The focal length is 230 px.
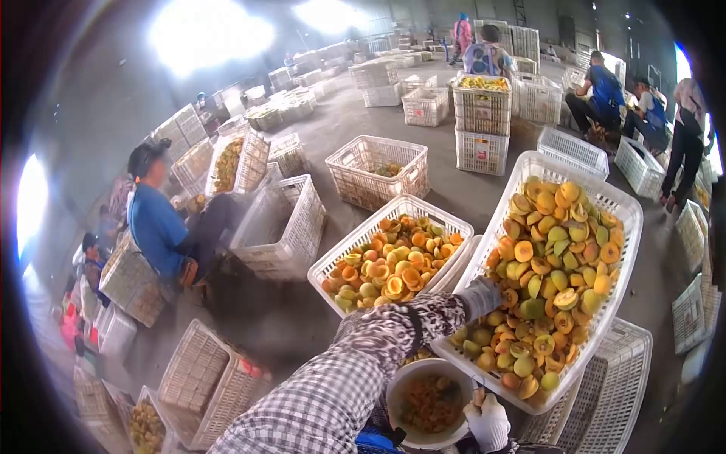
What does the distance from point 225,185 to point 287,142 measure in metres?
0.737

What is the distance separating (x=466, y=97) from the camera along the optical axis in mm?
1018

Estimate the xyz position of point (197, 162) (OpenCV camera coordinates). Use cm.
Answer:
(-180.1, -72.3, 178.7)

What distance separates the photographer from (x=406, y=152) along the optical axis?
129.0cm

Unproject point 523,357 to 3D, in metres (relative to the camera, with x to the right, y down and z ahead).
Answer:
(0.326, 0.271, 0.373)

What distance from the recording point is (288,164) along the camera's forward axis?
1.665m

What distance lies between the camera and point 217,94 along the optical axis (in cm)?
348.8

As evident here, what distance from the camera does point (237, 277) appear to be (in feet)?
3.762

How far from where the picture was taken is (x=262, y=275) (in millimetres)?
1120

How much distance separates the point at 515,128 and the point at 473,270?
5.547 ft

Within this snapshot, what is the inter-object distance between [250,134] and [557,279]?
1.698 meters

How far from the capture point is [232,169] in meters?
1.327

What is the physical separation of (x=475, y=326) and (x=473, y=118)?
109.6 centimetres

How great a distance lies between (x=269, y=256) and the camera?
984 millimetres

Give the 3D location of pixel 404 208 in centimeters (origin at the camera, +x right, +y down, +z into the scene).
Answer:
(12.8, -10.5, 96.9)

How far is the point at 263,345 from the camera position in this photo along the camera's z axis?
1.249m

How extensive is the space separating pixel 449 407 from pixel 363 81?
2994mm
